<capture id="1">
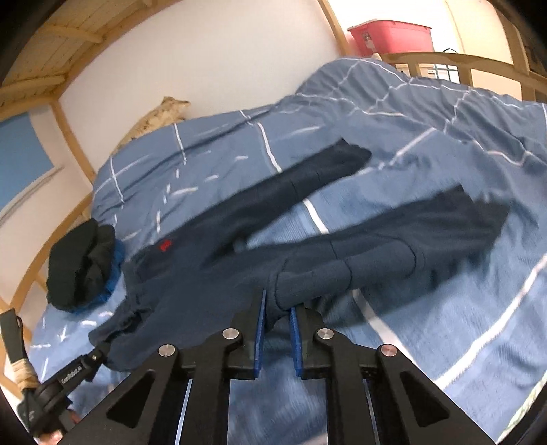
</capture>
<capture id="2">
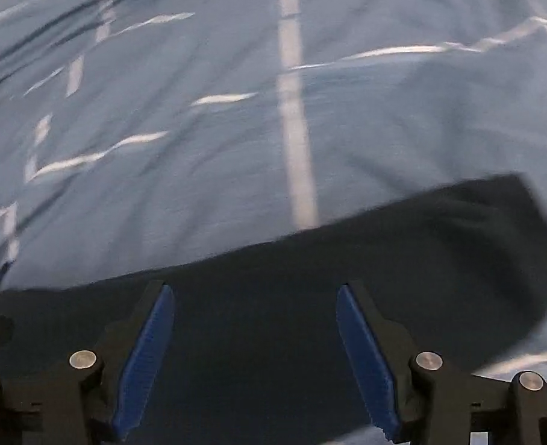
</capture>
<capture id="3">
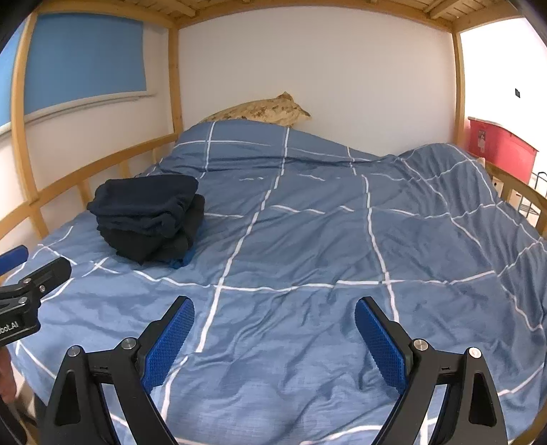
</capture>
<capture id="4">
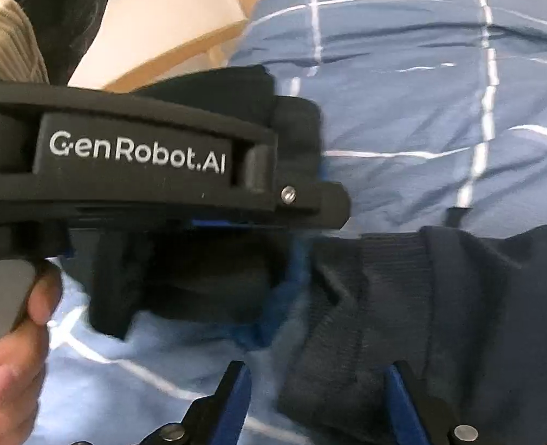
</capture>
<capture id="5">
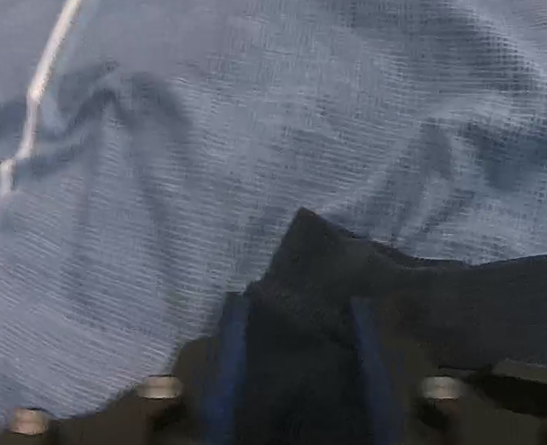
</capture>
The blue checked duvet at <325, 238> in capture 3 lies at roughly 19.9 inches from the camera.
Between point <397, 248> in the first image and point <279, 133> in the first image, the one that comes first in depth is point <397, 248> in the first image.
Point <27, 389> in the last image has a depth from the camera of 5.1 inches.
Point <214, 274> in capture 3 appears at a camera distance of 16.2 inches.
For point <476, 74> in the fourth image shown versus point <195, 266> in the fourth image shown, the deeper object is point <476, 74> in the fourth image shown.
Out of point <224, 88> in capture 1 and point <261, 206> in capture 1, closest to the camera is point <261, 206> in capture 1.
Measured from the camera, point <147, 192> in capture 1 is 26.4 inches away.
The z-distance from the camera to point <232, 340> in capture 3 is 11.1 inches.
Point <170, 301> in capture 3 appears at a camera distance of 13.3 inches.
